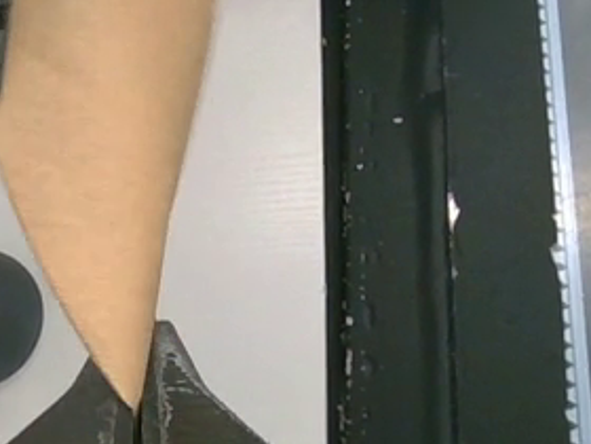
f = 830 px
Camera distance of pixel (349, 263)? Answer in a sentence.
From the lens, pixel (349, 263) is about 506 mm away.

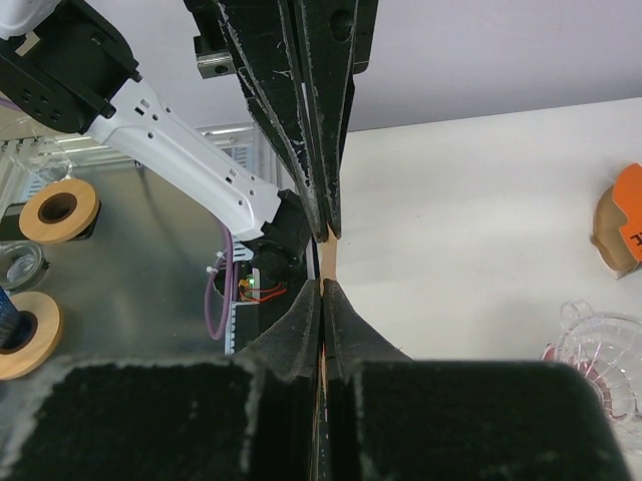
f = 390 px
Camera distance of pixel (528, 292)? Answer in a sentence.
From the lens, pixel (528, 292) is about 543 mm away.

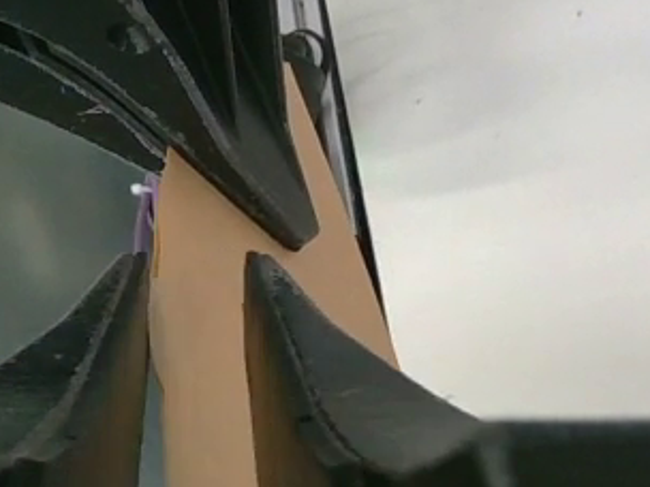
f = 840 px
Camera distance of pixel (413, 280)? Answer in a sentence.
From the lens, pixel (413, 280) is about 559 mm away.

